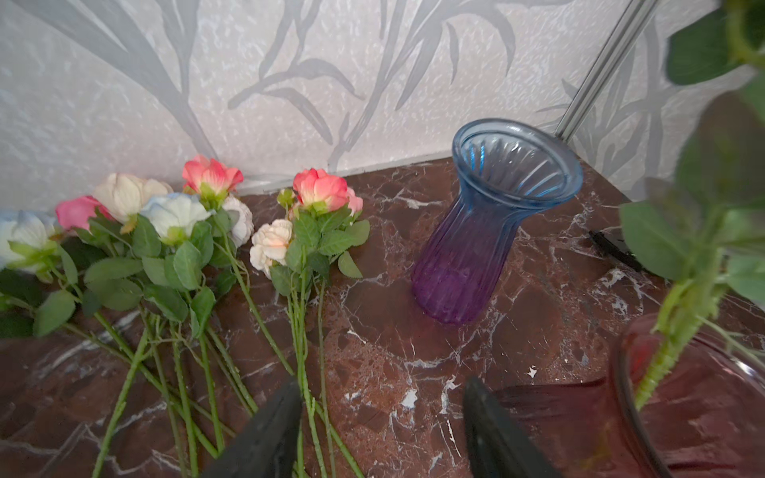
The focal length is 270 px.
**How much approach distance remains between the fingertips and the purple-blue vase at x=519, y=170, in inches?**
7.2 in.

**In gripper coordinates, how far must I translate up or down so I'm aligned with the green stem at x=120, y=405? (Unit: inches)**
Down by 6.9 in.

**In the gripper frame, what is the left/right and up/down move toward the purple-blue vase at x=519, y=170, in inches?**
Right by 5.1 in, up by 1.2 in.

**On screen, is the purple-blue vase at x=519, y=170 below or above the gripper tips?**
Above.

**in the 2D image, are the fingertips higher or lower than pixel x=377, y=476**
Higher.

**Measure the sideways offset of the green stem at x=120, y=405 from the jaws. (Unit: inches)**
Left by 10.3 in.

